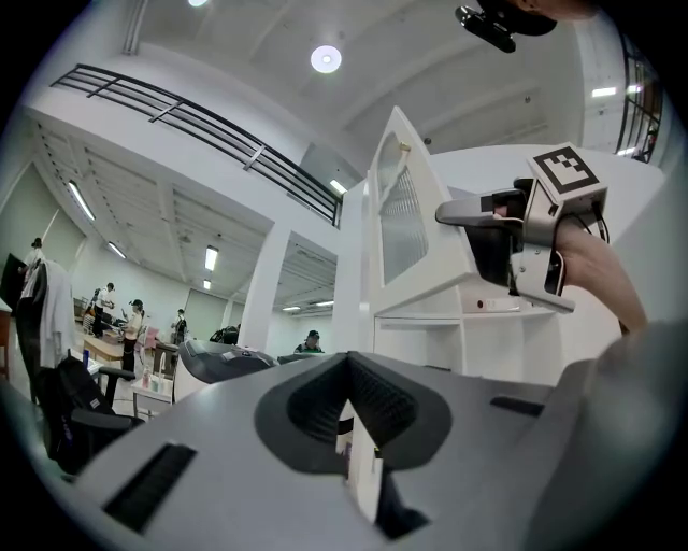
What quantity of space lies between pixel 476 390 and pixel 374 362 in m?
0.056

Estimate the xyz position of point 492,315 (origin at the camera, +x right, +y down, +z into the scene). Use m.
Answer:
(0.494, 0.133, 0.425)

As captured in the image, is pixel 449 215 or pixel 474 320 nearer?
pixel 449 215

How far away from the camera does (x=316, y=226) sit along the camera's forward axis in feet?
6.850

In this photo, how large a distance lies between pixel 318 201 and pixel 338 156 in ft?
5.300

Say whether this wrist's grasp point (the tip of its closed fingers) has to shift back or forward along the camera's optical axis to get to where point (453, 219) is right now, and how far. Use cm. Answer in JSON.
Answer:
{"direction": "forward", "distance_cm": 5.3}

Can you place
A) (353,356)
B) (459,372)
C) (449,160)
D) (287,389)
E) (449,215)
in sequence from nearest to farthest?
(287,389), (353,356), (449,215), (459,372), (449,160)

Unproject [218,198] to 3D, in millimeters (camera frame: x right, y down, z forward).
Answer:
(-1287, -790, 1311)

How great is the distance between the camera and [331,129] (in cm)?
299.6

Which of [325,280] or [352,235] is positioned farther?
[325,280]

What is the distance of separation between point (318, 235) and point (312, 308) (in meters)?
3.820

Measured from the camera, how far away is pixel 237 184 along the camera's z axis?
4.520ft

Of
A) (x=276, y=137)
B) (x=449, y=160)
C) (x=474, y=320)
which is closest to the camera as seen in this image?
(x=474, y=320)

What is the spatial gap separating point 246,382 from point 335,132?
4.577 m

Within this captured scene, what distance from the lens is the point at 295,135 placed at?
2605mm

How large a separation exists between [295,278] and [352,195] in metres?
2.200

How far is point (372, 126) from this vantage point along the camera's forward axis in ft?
10.392

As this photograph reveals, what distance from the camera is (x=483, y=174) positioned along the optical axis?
102.3 centimetres

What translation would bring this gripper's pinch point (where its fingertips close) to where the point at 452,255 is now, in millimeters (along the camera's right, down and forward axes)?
(124, -79, 69)

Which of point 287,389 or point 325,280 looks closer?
point 287,389

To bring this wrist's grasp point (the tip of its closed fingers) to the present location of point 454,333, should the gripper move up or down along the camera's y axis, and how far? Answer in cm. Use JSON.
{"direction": "down", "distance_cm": 12.4}

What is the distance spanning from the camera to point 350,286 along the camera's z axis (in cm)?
192.9

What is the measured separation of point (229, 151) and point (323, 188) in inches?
60.39

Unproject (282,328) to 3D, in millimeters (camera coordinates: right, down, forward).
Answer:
(-2408, 2010, 5795)

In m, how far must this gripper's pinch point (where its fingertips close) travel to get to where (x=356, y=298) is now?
1.711

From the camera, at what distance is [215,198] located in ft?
4.272

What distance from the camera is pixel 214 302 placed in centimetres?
478.8
